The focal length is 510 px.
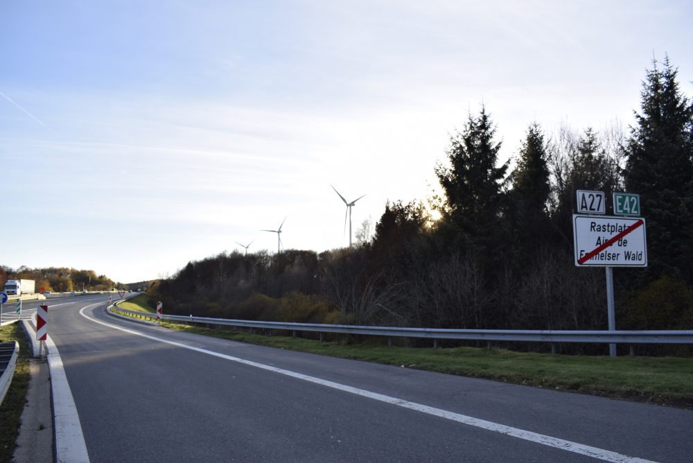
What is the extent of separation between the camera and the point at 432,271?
23.2 metres

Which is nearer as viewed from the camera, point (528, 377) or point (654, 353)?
point (528, 377)

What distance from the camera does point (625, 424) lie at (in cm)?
586

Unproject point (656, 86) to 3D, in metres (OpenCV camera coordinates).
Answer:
(16.46, -7.71, 26.91)

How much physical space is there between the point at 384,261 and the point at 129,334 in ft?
67.9

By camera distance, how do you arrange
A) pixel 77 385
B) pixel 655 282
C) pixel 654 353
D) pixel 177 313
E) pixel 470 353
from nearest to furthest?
pixel 77 385 < pixel 470 353 < pixel 654 353 < pixel 655 282 < pixel 177 313

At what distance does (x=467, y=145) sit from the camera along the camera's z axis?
105 feet

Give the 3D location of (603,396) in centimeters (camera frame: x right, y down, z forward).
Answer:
(384, 246, 757)

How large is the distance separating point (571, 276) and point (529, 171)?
53.2ft

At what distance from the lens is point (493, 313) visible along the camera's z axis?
22500 mm

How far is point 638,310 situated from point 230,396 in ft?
61.1

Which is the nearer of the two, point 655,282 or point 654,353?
point 654,353

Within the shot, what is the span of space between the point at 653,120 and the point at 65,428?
2891cm

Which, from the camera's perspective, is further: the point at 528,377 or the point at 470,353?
the point at 470,353

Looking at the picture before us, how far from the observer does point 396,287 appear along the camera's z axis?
29641 millimetres

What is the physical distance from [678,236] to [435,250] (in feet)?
39.5

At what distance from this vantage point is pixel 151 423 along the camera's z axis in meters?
6.69

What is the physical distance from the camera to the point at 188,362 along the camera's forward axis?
1308 centimetres

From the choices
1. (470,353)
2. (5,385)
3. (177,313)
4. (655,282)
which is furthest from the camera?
(177,313)

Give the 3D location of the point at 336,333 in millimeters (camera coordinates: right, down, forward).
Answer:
(-439, 4463, 22125)

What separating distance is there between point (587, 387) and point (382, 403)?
3.39 m

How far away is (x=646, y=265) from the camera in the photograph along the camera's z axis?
12.8 metres

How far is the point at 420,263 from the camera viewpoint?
29.4 metres
